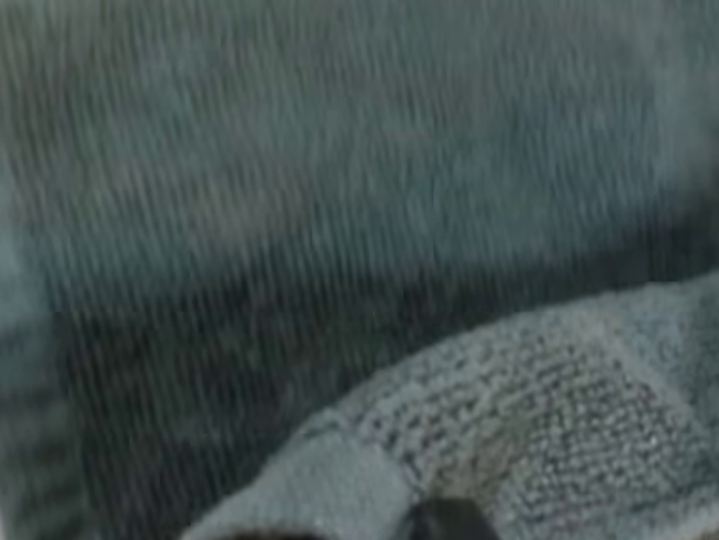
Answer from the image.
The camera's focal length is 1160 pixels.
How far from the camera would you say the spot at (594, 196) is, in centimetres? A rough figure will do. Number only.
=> 15
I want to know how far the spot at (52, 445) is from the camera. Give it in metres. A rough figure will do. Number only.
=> 0.12
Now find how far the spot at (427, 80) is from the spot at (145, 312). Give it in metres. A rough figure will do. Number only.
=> 0.04
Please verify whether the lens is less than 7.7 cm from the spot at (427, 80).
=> No
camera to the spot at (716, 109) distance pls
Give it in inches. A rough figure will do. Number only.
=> 6
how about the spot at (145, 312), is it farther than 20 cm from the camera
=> No
